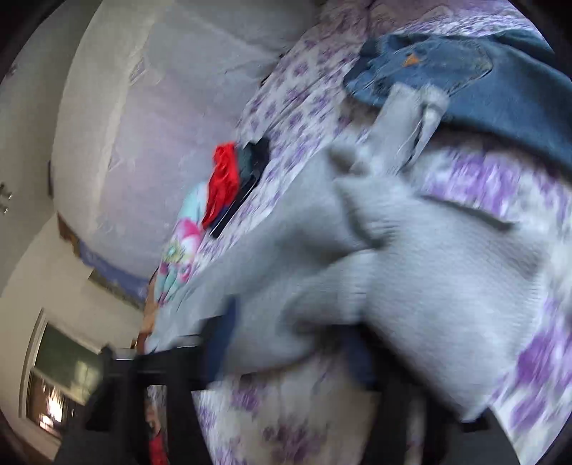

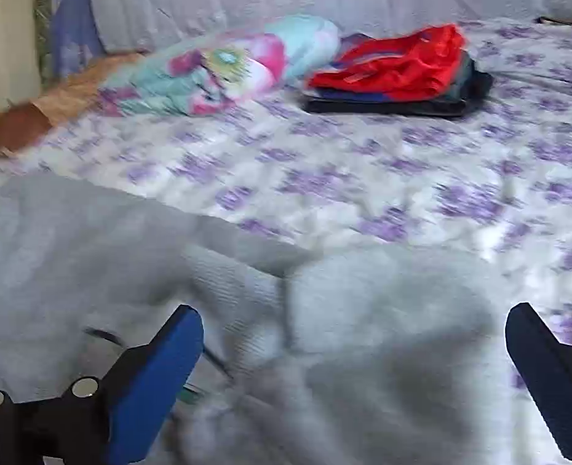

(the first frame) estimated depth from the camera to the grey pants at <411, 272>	6.2 centimetres.
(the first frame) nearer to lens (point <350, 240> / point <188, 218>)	Point <350, 240>.
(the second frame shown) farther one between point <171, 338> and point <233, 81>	Point <233, 81>.
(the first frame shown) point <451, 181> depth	10.1 centimetres.
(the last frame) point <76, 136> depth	66.1 centimetres.
